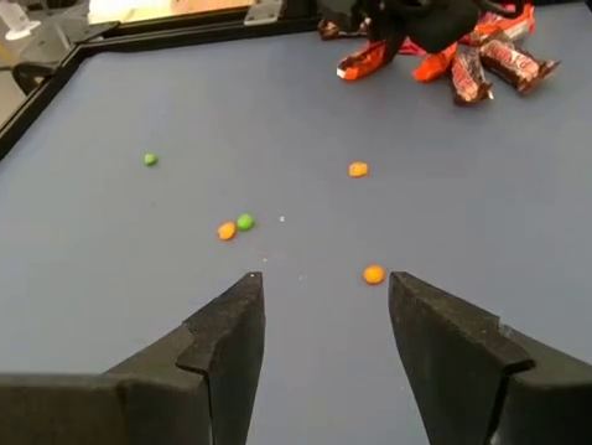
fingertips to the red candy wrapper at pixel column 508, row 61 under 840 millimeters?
yes
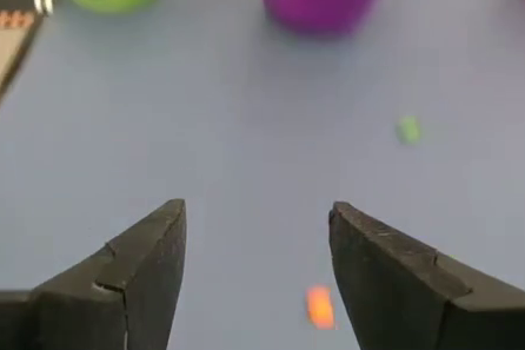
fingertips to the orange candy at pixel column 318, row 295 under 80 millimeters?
no
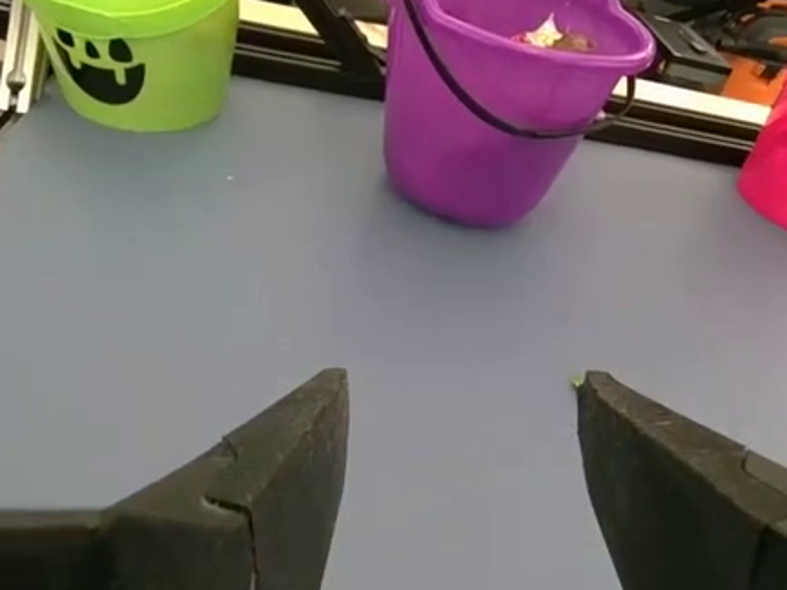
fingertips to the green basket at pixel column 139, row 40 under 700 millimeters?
yes
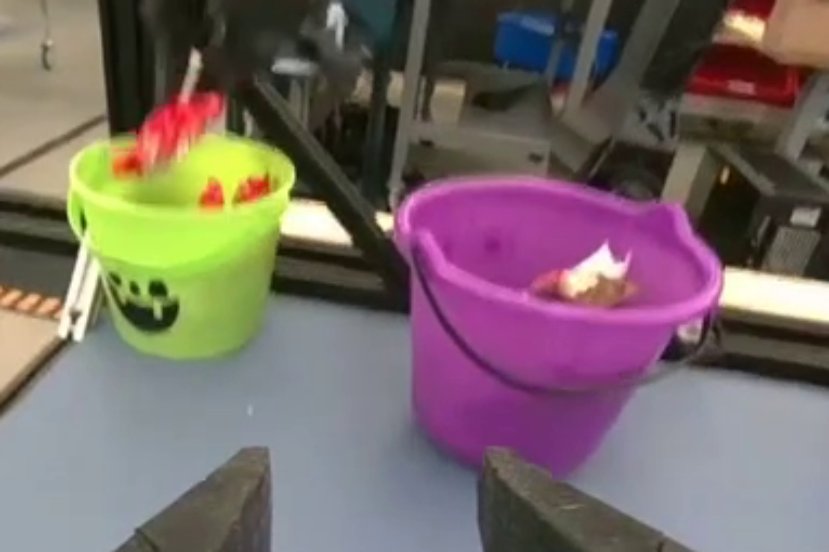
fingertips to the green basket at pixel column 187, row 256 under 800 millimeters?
yes
